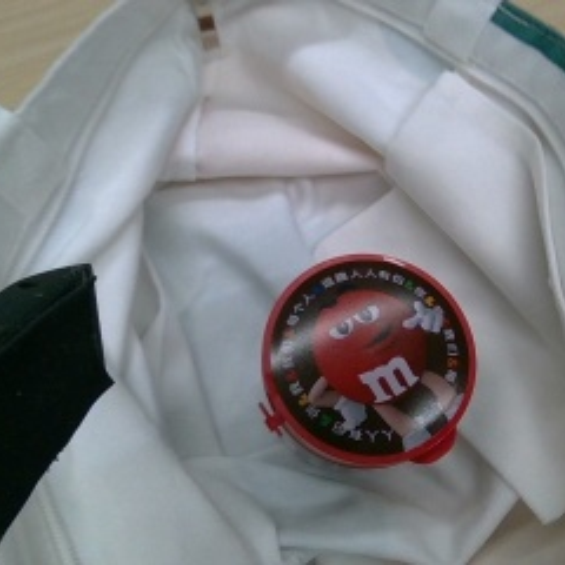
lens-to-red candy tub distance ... 15 centimetres.
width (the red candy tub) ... 6 centimetres.
